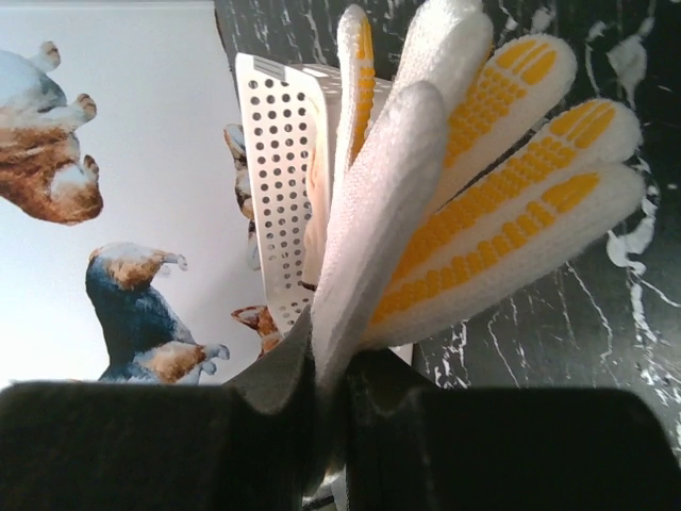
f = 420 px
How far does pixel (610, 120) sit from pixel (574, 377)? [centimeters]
17.3 centimeters
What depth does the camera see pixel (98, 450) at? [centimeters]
3.0 centimeters
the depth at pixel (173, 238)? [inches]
31.0 inches
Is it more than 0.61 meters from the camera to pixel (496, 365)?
nope
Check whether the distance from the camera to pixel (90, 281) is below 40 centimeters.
nope
